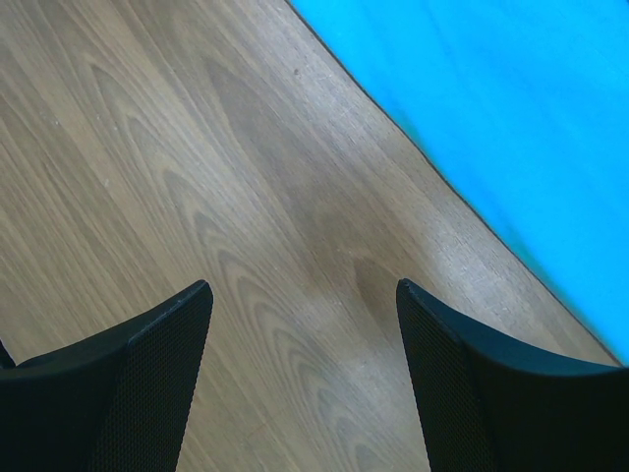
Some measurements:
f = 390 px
(1) How far off is the surface at (450, 158) from the surface at (331, 311) (cm)? Digits only.
Solution: 11.3
(2) How far does the camera sit from the surface at (196, 45) (cm)? Digits only.
Solution: 24.5
(3) Range to the surface at (485, 277) (cm)? Digits only.
Solution: 22.0
(4) Could you check which is nearer to the camera, the surface at (561, 280) or the surface at (465, 450)?
Solution: surface at (465, 450)
(5) what is distance of the surface at (331, 311) to the camera
Answer in cm. Digits only.
Solution: 23.7
(6) Could you estimate how far the surface at (450, 158) is from the camera (cm)? Digits only.
Solution: 21.7
(7) Report the point-to-point distance between the surface at (268, 364) and the surface at (561, 280). Answer in cm. Digits only.
Solution: 17.9
